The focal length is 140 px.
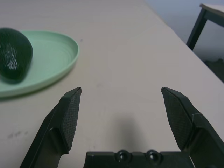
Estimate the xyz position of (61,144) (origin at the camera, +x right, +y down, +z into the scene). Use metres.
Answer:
(-0.030, 0.038, 0.085)

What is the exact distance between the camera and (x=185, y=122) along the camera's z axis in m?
0.085

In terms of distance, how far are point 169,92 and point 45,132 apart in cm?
9.2

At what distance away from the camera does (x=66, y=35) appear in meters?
0.260

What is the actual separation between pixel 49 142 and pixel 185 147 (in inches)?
3.20

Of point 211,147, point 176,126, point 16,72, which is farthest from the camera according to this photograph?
point 16,72

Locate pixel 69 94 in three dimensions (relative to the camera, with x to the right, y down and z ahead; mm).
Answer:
(-32, 9, 106)

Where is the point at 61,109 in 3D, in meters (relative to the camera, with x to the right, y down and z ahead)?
(-0.032, 0.017, 0.091)

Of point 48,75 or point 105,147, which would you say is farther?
point 48,75

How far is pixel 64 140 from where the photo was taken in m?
0.084

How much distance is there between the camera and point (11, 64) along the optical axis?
0.170 m

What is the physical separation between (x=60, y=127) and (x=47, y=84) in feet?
0.393

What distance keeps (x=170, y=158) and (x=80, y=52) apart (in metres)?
0.242

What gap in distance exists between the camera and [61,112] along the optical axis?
8.8 cm

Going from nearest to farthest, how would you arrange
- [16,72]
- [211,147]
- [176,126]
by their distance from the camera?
[211,147]
[176,126]
[16,72]

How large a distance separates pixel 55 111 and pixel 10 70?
12.4 cm

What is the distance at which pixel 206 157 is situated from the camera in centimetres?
7.3

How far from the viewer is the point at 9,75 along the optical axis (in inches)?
6.74

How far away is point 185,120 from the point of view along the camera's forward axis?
8.6 cm

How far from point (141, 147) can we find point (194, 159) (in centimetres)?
6.1

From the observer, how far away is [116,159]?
0.061 metres

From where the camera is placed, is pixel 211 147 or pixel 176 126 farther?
pixel 176 126
